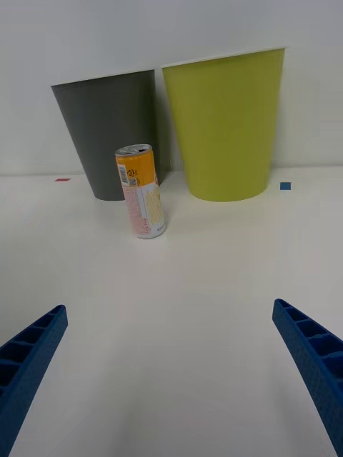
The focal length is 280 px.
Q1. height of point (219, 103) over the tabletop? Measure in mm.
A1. 168

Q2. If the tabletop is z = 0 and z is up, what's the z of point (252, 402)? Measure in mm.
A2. 0

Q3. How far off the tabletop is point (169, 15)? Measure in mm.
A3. 310

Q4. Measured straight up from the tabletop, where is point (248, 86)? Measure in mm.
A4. 186

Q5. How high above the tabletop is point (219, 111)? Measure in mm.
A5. 157

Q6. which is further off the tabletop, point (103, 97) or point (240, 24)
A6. point (240, 24)

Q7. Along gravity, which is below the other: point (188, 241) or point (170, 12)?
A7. point (188, 241)

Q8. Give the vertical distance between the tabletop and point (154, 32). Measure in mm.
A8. 288

